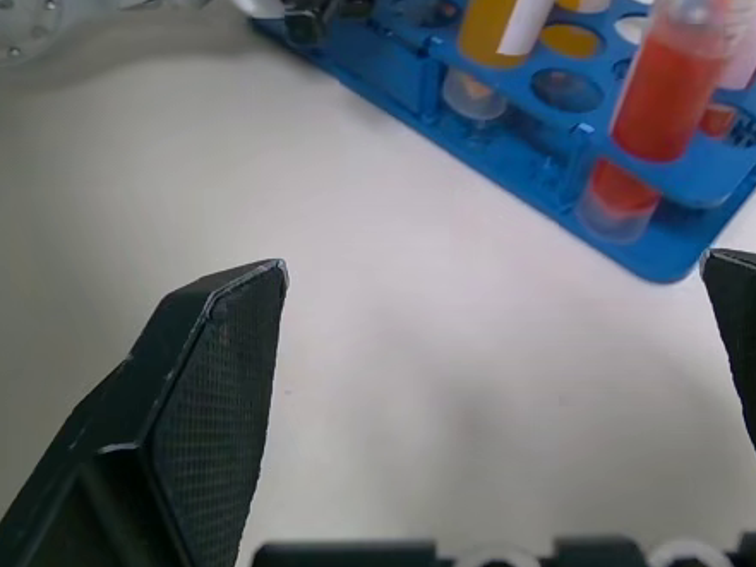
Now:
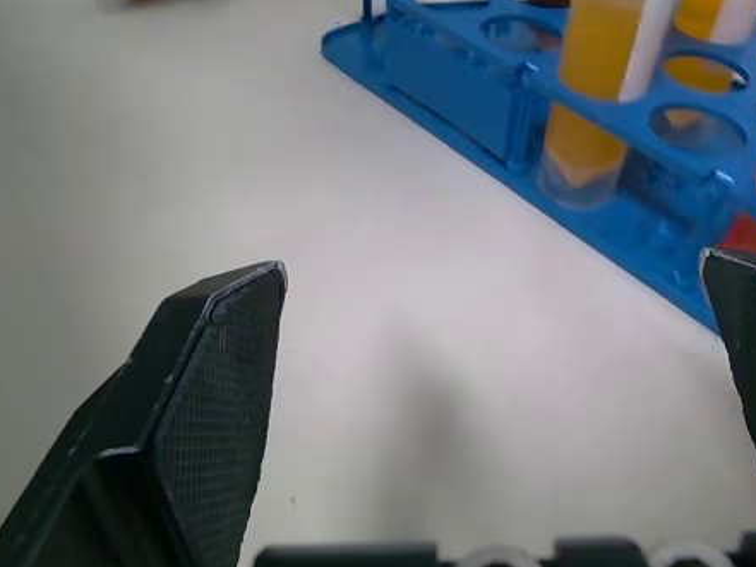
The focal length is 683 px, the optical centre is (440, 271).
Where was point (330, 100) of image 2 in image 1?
[261, 66]
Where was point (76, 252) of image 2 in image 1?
[67, 215]
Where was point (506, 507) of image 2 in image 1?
[442, 380]
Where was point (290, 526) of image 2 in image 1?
[287, 407]
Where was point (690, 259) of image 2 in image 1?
[566, 188]
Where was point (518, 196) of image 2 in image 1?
[431, 144]
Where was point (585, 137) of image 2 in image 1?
[483, 97]
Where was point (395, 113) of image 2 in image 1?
[320, 76]
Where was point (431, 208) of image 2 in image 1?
[361, 159]
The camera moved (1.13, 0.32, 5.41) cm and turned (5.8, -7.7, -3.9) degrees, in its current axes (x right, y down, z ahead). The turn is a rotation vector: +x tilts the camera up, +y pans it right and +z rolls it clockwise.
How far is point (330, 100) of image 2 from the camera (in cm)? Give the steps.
In image 1: (261, 66)
Lens distortion: small
Without the rotation = (261, 66) rotated by (-5.8, 7.7, 3.9) degrees = (371, 135)
Disparity in x = 371 - 330 = 41 px
Pixels from centre = 371 - 440 = -69 px
Depth = (focal length * move right - pixels from centre * move ahead) / disparity = (683 * 1.13 - (-69) * 5.41) / 41 = (771.79 - (-373.29)) / 41 = 1145.08 / 41 = 27.9 cm
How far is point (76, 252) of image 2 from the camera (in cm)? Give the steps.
In image 1: (67, 215)
Lens distortion: small
Without the rotation = (67, 215) rotated by (-5.8, 7.7, 3.9) degrees = (182, 265)
Disparity in x = 182 - 76 = 106 px
Pixels from centre = 182 - 440 = -258 px
Depth = (focal length * move right - pixels from centre * move ahead) / disparity = (683 * 1.13 - (-258) * 5.41) / 106 = (771.79 - (-1395.78)) / 106 = 2167.57 / 106 = 20.4 cm
